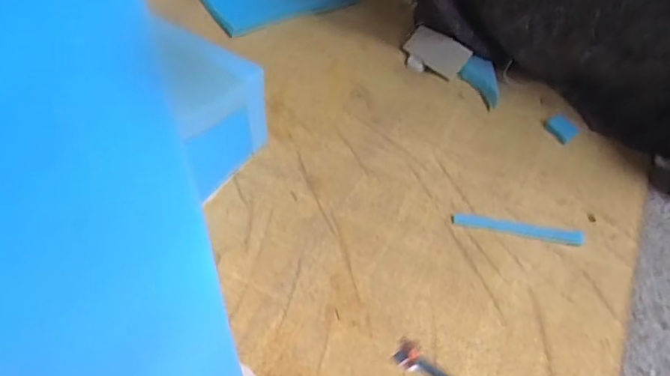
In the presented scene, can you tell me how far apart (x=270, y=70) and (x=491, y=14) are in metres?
0.492

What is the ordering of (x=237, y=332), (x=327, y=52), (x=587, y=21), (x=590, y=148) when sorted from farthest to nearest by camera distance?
(x=327, y=52)
(x=590, y=148)
(x=587, y=21)
(x=237, y=332)

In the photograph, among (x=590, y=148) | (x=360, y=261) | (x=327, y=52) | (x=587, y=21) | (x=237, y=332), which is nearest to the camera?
(x=237, y=332)

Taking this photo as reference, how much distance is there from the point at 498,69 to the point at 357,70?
32.3cm

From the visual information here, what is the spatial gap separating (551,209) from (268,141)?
573 millimetres

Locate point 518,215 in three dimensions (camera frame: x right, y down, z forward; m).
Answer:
(0.357, 0.053, 1.067)

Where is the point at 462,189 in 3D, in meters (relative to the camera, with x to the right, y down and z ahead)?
(0.253, 0.004, 1.094)

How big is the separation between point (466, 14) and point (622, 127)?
405 millimetres

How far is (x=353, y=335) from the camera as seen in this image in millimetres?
875

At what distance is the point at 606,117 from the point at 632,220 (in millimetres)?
242

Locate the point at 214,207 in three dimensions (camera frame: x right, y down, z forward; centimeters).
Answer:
(-21.7, 3.5, 99.1)

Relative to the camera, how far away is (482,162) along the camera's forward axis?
1.126 metres

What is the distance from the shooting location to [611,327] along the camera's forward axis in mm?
918

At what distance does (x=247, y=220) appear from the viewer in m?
0.988

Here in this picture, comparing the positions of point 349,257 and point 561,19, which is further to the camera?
point 561,19

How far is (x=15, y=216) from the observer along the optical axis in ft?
2.440

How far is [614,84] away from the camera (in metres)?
1.117

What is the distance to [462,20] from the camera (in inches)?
47.39

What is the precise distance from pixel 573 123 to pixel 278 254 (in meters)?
0.718

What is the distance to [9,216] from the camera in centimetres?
73.8

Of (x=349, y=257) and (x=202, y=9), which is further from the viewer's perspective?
(x=202, y=9)

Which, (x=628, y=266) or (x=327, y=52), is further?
(x=327, y=52)

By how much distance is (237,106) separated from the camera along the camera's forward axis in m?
0.939
